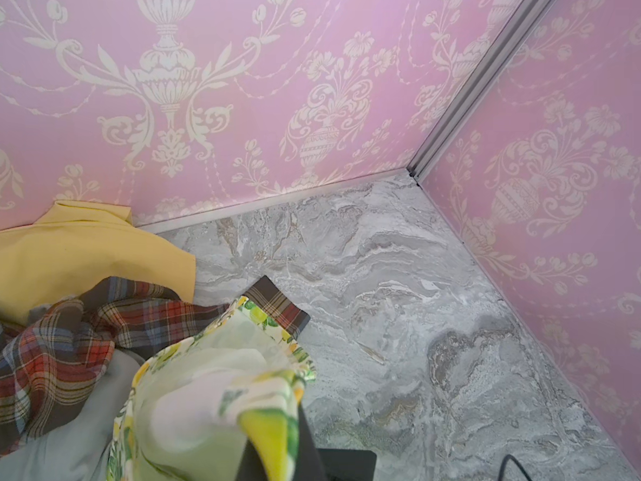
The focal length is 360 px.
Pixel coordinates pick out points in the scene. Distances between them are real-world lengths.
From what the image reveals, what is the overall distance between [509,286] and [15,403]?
848 millimetres

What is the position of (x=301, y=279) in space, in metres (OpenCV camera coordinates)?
(-0.037, 0.061, 0.647)

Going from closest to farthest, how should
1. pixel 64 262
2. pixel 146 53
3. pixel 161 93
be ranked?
pixel 146 53 → pixel 161 93 → pixel 64 262

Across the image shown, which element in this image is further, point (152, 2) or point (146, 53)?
point (146, 53)

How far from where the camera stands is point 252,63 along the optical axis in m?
0.463

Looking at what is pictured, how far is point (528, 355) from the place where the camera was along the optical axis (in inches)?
28.19

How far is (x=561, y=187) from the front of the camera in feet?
2.267

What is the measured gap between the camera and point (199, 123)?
1.632 ft

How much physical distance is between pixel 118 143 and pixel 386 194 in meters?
0.556

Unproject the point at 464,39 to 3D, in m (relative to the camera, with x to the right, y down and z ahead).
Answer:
(0.247, -0.328, 0.637)

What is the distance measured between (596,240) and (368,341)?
418 mm

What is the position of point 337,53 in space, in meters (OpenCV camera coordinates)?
(0.023, -0.258, 0.522)

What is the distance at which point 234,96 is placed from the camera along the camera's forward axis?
49.1cm

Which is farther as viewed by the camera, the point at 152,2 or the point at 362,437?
the point at 362,437

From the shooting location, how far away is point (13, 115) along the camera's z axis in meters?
0.363

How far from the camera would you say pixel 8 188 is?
43.0 centimetres

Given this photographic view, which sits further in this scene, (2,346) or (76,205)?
(76,205)

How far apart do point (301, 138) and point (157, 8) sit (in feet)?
1.053

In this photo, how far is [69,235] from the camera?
1.578 feet

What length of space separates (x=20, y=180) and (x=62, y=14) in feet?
0.743

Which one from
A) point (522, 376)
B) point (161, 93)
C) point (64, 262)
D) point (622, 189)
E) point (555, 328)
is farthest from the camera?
point (555, 328)

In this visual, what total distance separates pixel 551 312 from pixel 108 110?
833 mm

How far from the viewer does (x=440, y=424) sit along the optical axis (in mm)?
596
